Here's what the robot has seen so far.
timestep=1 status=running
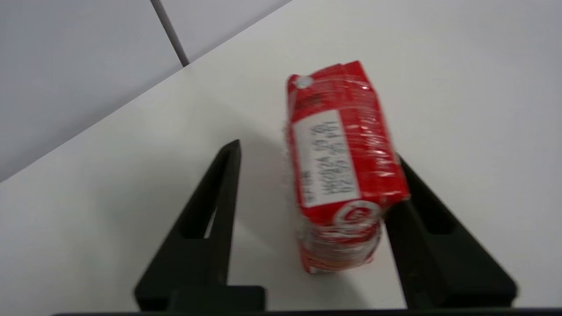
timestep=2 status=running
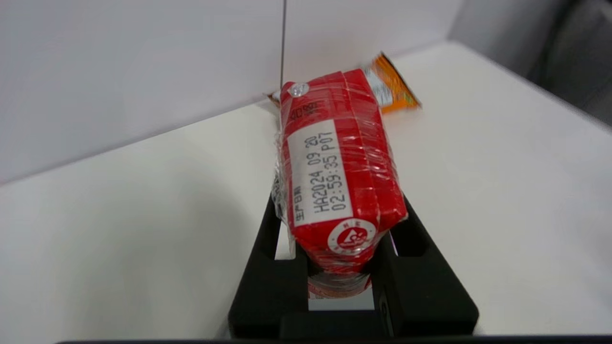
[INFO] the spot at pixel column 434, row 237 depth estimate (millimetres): 350
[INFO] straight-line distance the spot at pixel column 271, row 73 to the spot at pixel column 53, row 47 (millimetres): 248
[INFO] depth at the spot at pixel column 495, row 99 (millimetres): 554
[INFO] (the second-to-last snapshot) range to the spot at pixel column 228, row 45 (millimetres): 244
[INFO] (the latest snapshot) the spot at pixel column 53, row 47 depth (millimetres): 278
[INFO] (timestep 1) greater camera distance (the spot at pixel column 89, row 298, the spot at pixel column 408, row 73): spot at pixel column 408, row 73
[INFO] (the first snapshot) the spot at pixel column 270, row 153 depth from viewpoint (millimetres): 184
